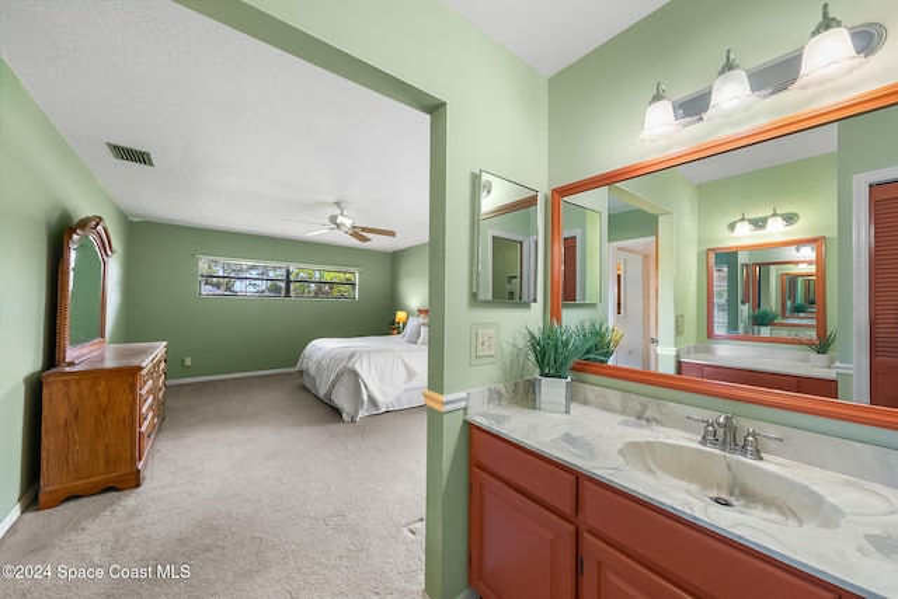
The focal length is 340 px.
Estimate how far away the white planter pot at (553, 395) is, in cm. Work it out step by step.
Opposite edges: (552, 377), (552, 412)
Physical span ≈ 15.4 cm
Span in pixels = 412 - 377 = 35 px
Distance from the camera = focal length * physical span / span in pixels = 340 * 15.4 / 35 = 149.6 cm
